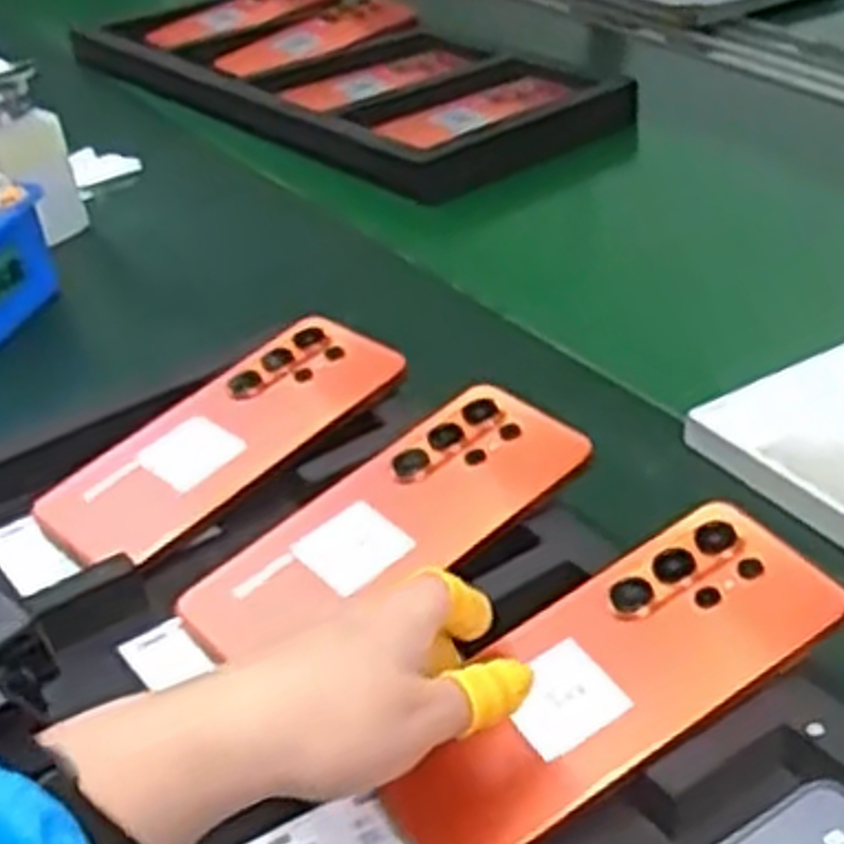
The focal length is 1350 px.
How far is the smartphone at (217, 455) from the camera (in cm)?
62.5
